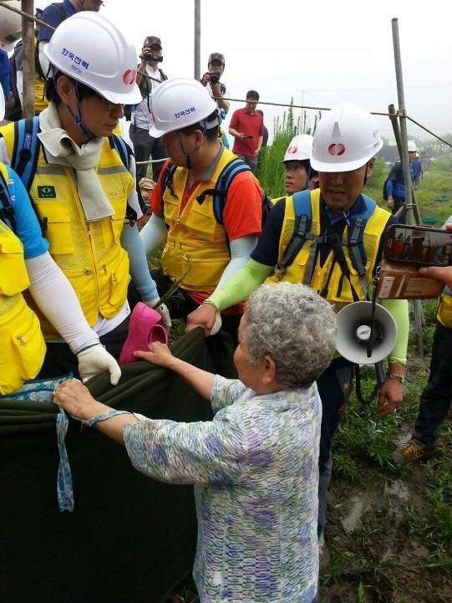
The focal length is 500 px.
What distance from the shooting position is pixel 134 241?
255 cm

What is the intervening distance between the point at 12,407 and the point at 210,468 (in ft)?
1.93

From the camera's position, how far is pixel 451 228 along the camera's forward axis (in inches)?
87.7

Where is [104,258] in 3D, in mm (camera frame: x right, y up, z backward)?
(-522, 186, -2131)

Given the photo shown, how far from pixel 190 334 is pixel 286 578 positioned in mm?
1029

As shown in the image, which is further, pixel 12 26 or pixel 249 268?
pixel 12 26

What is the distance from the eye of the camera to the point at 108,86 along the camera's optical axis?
1.90 metres

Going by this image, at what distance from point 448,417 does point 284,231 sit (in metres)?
2.75

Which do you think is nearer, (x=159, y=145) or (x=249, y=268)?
(x=249, y=268)

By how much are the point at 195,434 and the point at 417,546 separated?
2.27m

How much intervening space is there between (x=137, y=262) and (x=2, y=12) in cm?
231

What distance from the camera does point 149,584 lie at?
208 cm

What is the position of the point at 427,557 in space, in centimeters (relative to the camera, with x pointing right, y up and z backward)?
(116, -147, -286)

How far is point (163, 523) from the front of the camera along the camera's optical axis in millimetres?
2115

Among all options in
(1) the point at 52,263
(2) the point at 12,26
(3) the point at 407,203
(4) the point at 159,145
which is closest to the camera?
(1) the point at 52,263

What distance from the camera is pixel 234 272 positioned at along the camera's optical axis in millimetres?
2643

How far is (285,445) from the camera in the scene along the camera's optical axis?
1345mm

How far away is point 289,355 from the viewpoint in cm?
135

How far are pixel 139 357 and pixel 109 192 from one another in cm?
74

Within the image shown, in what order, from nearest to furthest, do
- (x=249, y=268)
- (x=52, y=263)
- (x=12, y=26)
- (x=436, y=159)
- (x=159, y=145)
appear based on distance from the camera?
1. (x=52, y=263)
2. (x=249, y=268)
3. (x=12, y=26)
4. (x=159, y=145)
5. (x=436, y=159)

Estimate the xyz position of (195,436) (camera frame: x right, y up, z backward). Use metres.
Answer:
(-0.08, -0.36, -1.34)

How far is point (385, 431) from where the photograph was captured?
3.78 meters

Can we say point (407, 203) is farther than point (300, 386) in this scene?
Yes
